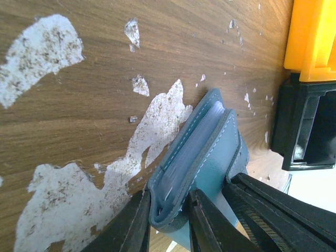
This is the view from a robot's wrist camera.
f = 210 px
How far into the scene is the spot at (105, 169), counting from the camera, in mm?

The camera sees the spot at (105, 169) at a depth of 76 millimeters.

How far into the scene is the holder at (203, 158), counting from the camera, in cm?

The estimated depth of the holder at (203, 158) from the camera is 9.4 centimeters.

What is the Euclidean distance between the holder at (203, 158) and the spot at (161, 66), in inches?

The real-world distance between the holder at (203, 158) and the spot at (161, 66) is approximately 1.7 inches.

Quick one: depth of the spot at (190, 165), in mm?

The spot at (190, 165) lies at roughly 96 millimeters from the camera.

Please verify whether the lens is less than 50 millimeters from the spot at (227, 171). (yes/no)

No

